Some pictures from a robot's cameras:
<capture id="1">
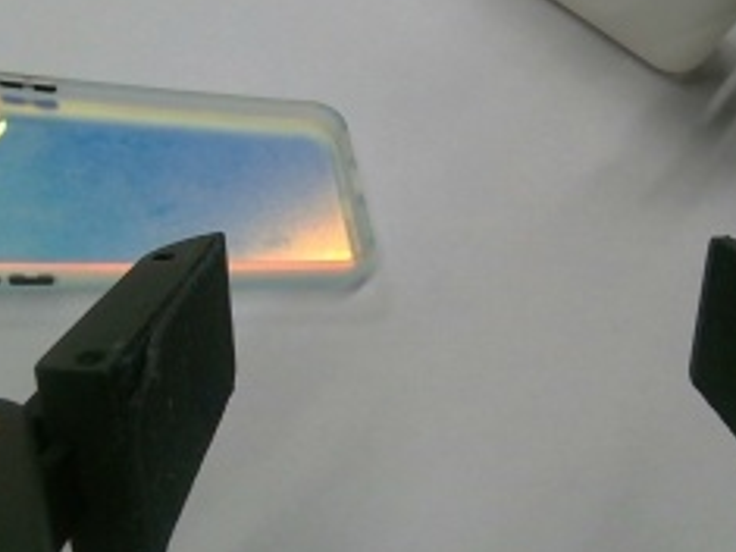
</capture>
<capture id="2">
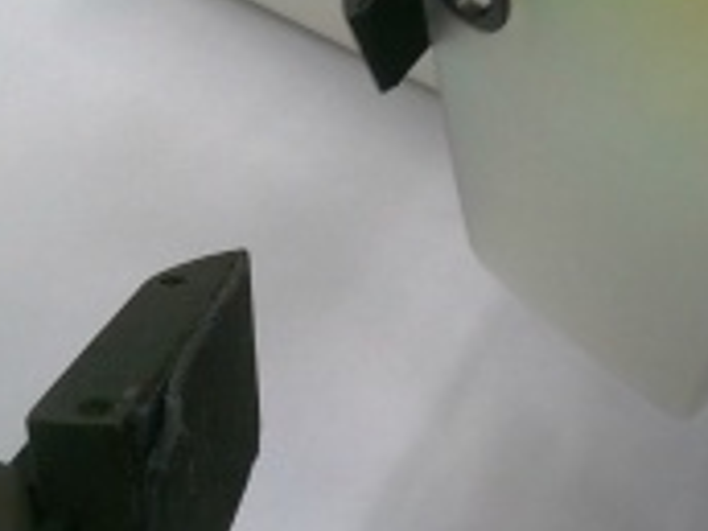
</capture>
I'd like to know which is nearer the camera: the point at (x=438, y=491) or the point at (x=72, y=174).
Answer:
It looks like the point at (x=438, y=491) is nearer.
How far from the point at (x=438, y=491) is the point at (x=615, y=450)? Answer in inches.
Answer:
Around 2.6 inches.
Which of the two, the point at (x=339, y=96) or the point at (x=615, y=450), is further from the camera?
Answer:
The point at (x=339, y=96) is the more distant one.
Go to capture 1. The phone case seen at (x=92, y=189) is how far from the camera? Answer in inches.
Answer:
8.3 inches or so.
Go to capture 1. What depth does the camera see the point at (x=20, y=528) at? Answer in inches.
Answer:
2.2 inches from the camera.
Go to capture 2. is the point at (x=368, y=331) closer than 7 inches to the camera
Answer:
No.
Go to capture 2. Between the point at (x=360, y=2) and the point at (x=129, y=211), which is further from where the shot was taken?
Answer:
The point at (x=129, y=211) is farther.
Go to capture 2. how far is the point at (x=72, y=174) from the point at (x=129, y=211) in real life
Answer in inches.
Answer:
Somewhere around 1.0 inches.
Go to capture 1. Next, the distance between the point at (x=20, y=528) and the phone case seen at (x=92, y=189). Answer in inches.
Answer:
About 6.7 inches, straight-line.
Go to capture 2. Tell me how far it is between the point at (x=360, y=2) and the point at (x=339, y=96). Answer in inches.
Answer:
About 9.2 inches apart.
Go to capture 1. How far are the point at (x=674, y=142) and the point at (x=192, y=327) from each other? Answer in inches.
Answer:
Just about 11.2 inches.
